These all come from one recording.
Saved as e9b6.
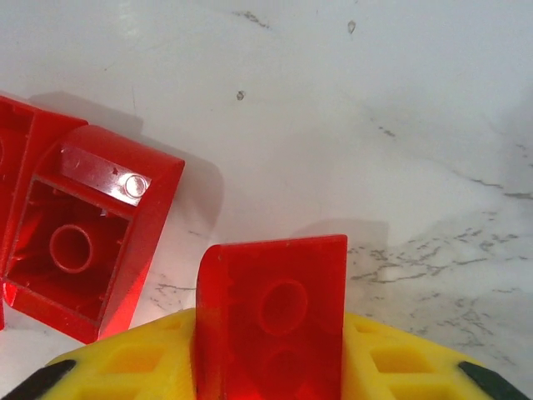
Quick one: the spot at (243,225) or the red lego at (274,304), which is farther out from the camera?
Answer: the spot at (243,225)
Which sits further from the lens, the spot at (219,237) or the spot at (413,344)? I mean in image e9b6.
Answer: the spot at (219,237)
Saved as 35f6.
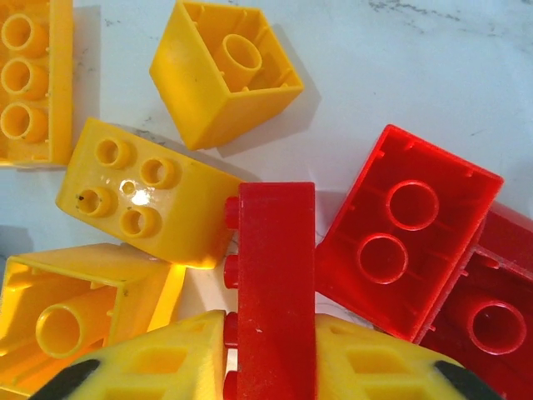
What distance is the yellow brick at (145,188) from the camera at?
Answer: 3.8 inches
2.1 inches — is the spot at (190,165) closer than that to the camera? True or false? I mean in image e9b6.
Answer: false
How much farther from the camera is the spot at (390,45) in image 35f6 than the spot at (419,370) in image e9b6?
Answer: 1.5 inches
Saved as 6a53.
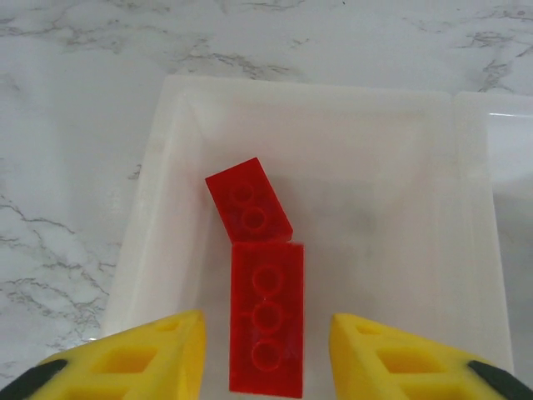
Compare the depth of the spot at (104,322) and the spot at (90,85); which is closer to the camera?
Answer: the spot at (104,322)
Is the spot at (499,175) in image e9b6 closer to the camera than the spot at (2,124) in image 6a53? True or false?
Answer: true
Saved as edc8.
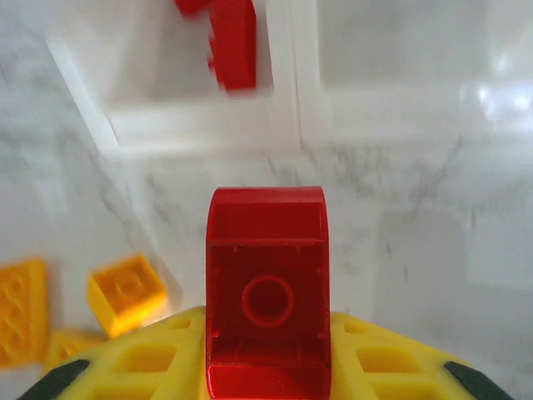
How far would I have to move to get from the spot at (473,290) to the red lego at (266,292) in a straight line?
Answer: 5.2 inches
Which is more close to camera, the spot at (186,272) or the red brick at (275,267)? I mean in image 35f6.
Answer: the red brick at (275,267)
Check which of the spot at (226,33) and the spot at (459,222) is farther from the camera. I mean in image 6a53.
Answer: the spot at (226,33)
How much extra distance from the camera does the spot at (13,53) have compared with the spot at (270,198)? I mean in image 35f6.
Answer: 1.5 inches
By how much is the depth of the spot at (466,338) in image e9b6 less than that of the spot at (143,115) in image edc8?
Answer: 3.3 inches
